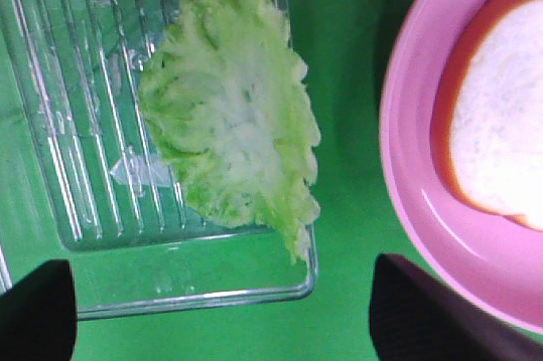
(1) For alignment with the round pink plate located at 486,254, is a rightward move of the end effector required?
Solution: yes
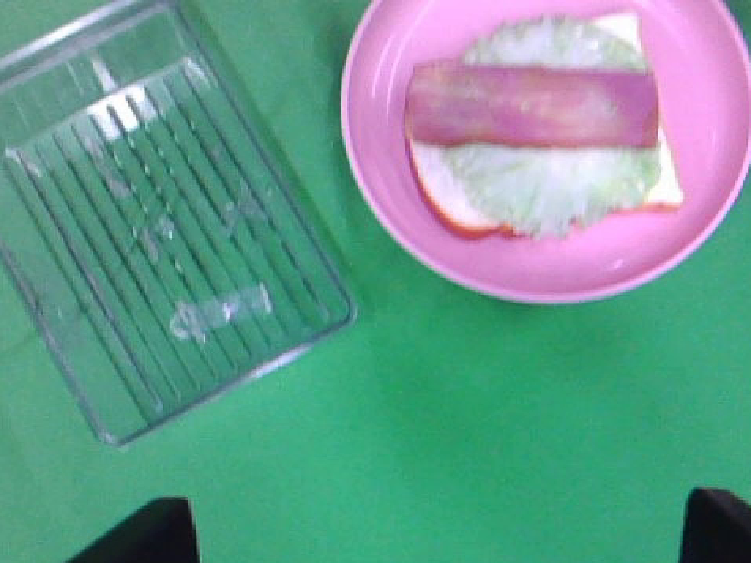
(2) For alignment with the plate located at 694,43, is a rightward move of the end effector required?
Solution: yes
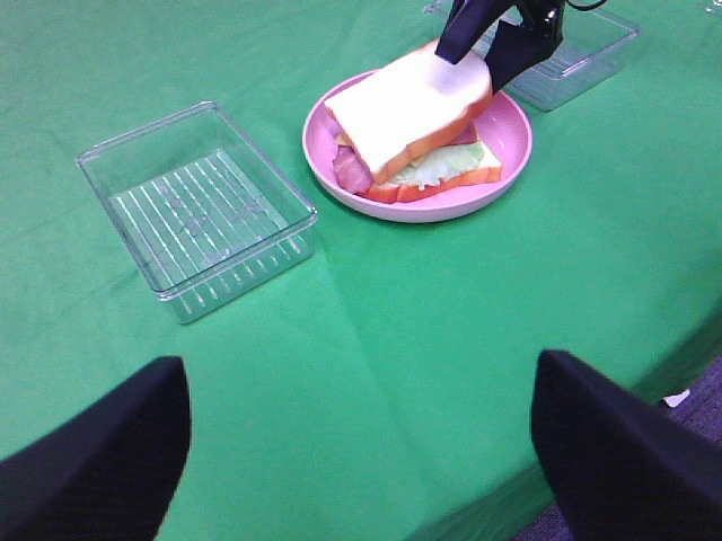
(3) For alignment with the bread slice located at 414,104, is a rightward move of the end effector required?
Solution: yes
